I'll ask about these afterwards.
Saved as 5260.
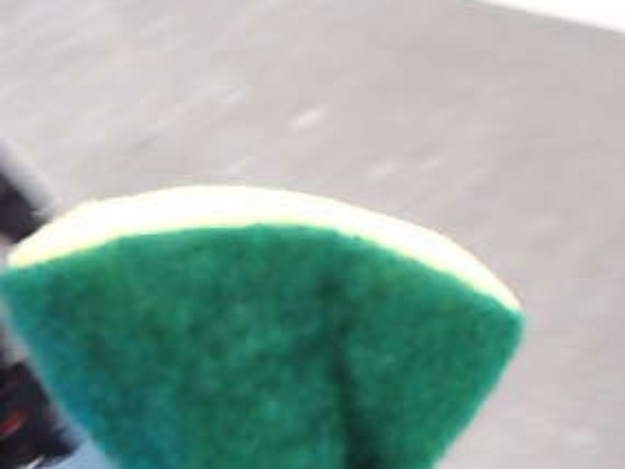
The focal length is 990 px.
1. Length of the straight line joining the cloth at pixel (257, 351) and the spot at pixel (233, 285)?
That's roughly 8 mm.
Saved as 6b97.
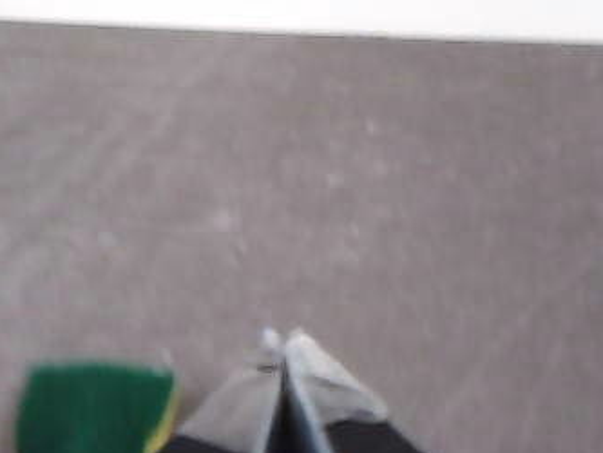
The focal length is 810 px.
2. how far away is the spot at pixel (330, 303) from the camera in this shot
Maybe 460 mm.
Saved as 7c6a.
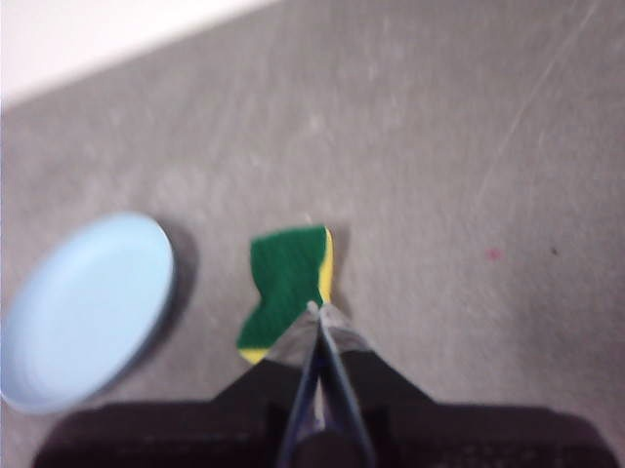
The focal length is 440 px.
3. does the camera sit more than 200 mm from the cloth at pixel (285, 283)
Yes
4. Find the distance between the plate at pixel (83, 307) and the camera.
441 mm or so.
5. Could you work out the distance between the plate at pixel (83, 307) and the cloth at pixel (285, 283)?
Around 243 mm.
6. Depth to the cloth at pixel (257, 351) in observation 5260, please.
It's roughly 112 mm from the lens.
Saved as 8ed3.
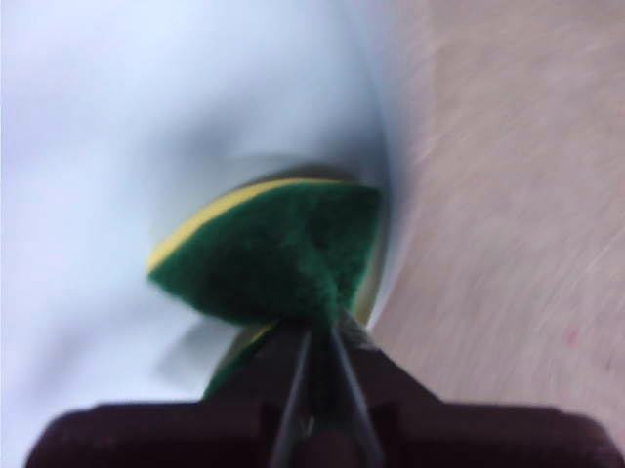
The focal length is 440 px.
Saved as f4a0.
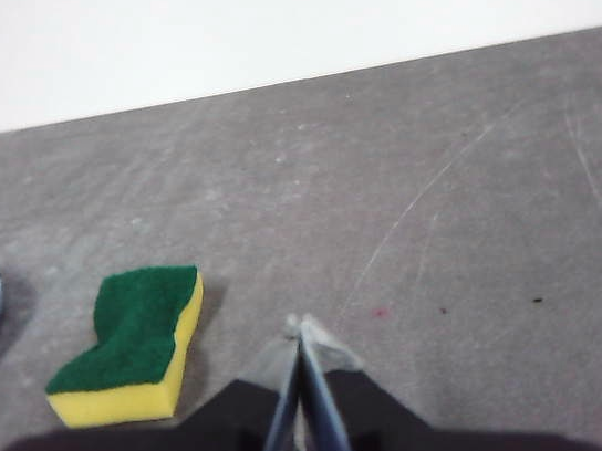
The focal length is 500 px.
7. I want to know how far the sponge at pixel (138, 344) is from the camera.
It's about 281 mm away.
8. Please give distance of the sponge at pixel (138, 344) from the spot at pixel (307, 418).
Approximately 194 mm.
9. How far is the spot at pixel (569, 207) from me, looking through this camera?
Maybe 358 mm.
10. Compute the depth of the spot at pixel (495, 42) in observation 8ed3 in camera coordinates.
I'd say 288 mm.
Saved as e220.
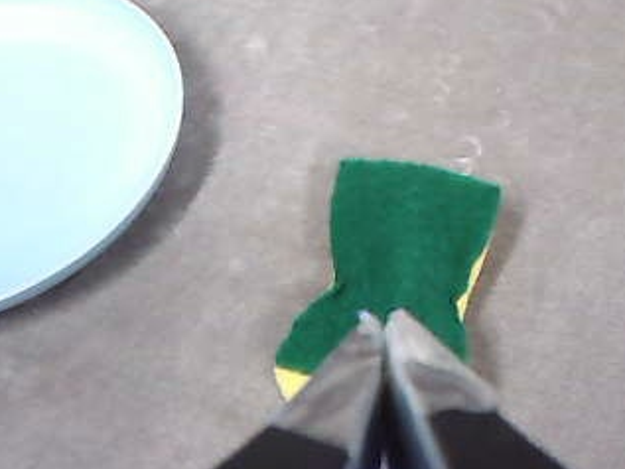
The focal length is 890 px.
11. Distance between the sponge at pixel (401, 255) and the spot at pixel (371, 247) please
Best guess: 13 mm.
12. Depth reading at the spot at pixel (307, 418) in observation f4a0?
It's about 112 mm away.
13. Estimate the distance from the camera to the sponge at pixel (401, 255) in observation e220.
It's about 333 mm away.
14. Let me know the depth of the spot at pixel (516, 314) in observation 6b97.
Roughly 448 mm from the viewpoint.
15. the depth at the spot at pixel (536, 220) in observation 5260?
I'd estimate 626 mm.
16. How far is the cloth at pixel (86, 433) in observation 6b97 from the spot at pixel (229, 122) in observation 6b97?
approx 350 mm
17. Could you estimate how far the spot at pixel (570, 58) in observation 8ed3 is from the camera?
310 mm, roughly.
